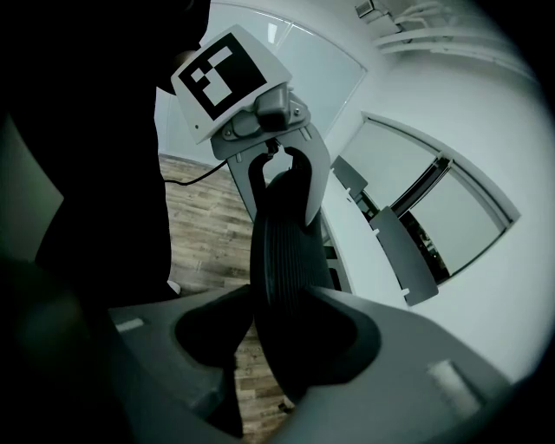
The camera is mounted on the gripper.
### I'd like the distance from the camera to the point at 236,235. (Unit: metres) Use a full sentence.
The distance from the camera to the point at 236,235 is 1.398 metres.

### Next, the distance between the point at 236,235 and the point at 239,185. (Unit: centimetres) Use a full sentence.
The real-world distance between the point at 236,235 and the point at 239,185 is approximately 134.3 centimetres.

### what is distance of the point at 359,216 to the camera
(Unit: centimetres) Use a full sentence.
Looking through the camera, the point at 359,216 is about 115.8 centimetres away.

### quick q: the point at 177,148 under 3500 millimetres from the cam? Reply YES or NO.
YES

